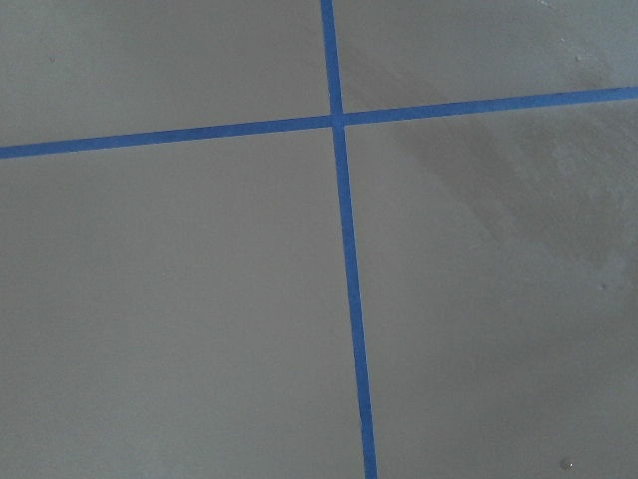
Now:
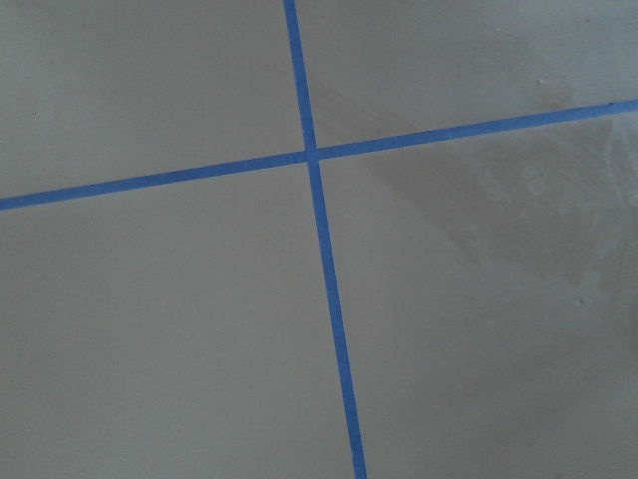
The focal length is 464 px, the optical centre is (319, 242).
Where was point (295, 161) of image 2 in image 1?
[320, 125]
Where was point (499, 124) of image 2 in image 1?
[533, 99]
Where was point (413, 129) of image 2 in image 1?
[443, 99]
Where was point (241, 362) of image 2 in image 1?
[254, 327]
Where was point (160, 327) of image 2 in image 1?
[173, 287]
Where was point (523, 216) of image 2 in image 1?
[551, 196]
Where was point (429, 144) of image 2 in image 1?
[459, 115]
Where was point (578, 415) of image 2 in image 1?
[591, 401]
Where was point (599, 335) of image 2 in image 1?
[619, 322]
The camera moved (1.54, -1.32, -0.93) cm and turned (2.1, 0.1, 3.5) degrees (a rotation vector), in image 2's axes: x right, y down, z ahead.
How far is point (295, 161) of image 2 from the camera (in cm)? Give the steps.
Same point in image 1: (320, 125)
Lens distortion: small
Corrected for the turn = (320, 125) rotated by (-2.1, -0.1, -3.5) degrees = (313, 143)
Disparity in x = 313 - 295 = 18 px
Pixels from centre = 313 - 319 = -6 px
Depth = (focal length * move right - pixels from centre * move ahead) / disparity = (464 * 1.54 - (-6) * (-0.93)) / 18 = (714.56 - 5.58) / 18 = 708.98 / 18 = 39.4 cm
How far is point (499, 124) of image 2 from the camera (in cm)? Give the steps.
Same point in image 1: (533, 99)
Lens distortion: small
Corrected for the turn = (533, 99) rotated by (-2.1, -0.1, -3.5) degrees = (521, 105)
Disparity in x = 521 - 499 = 22 px
Pixels from centre = 521 - 319 = 202 px
Depth = (focal length * move right - pixels from centre * move ahead) / disparity = (464 * 1.54 - 202 * (-0.93)) / 22 = (714.56 - (-187.86)) / 22 = 902.42 / 22 = 41.0 cm
